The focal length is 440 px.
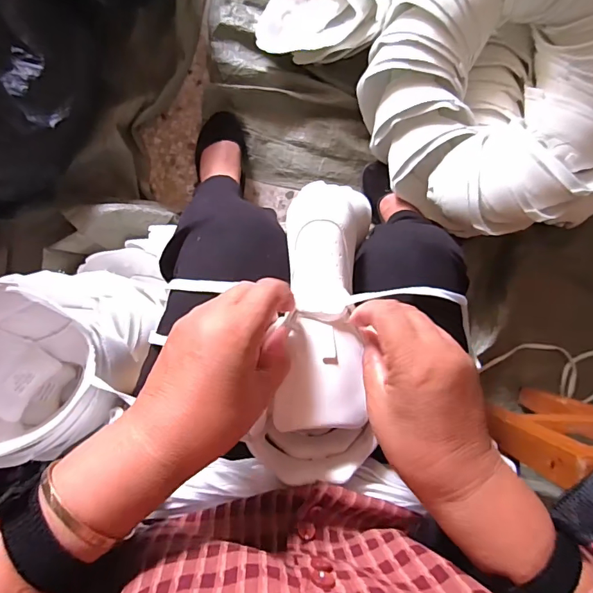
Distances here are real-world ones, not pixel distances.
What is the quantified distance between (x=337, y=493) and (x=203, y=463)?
11.4 cm

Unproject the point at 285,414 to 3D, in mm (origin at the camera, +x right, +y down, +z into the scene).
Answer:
(-7, 87, 333)

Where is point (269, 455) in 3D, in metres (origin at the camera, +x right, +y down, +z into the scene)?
(-0.021, 0.125, 0.355)

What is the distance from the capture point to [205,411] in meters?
0.26

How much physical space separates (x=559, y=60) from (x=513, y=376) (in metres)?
0.58

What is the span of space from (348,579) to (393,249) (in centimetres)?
25.2

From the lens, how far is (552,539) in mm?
267

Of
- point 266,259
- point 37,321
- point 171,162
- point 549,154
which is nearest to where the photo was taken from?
point 266,259

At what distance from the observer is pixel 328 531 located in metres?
0.33

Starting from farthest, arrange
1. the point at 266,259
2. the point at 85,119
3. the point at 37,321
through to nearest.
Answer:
the point at 85,119, the point at 37,321, the point at 266,259

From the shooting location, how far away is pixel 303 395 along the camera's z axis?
0.33m

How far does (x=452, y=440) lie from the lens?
0.27 m

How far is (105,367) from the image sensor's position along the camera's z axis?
20.03 inches

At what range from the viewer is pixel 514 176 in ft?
2.15

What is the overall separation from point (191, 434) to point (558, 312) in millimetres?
919

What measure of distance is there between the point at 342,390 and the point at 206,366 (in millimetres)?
120

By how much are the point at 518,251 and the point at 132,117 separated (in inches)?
30.34

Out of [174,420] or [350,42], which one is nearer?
[174,420]

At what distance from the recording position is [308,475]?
34.2 cm

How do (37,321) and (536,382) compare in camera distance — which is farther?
(536,382)

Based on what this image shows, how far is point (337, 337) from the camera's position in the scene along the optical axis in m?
0.34

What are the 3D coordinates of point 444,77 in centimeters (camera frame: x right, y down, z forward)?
(25.4, -37.6, 71.5)

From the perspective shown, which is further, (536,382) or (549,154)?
(536,382)
